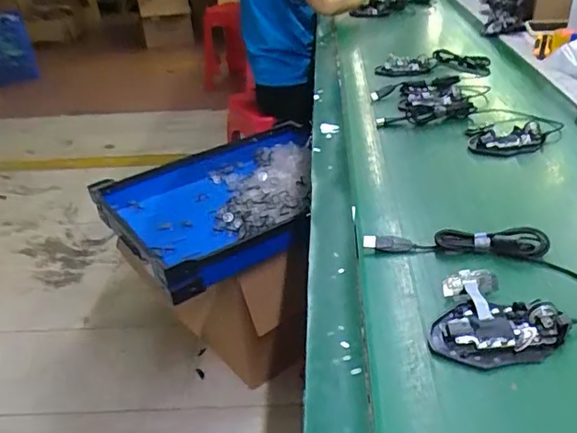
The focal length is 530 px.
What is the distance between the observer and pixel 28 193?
7.279 ft

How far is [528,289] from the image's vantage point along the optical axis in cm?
49.3

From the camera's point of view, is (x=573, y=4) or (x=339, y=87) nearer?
(x=339, y=87)

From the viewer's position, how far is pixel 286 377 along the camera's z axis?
131.4 centimetres

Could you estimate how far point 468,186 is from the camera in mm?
700

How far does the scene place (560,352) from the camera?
16.88 inches

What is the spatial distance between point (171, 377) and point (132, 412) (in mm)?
129

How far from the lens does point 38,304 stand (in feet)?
5.449

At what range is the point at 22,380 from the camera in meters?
1.435

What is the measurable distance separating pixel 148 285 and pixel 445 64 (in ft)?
3.372

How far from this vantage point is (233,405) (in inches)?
50.51

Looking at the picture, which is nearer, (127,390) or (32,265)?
(127,390)

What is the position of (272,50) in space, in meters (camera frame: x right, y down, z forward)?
(-0.044, -0.476, 1.510)

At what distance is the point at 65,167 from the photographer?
92.54 inches

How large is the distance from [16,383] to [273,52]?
1135 mm

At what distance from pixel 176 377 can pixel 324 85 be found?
85.0cm

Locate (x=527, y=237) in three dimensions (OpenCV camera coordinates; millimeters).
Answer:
(248, 21, 529)

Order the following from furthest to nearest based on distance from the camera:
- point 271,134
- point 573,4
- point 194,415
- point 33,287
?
point 33,287 > point 271,134 > point 194,415 > point 573,4

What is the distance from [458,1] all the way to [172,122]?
1.582 m

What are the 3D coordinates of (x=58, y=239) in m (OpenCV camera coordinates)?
(-0.808, 0.079, 1.910)

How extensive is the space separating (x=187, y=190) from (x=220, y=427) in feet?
1.939

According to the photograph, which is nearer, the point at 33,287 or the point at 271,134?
the point at 271,134

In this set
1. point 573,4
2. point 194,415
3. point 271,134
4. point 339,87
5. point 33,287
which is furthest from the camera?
point 33,287
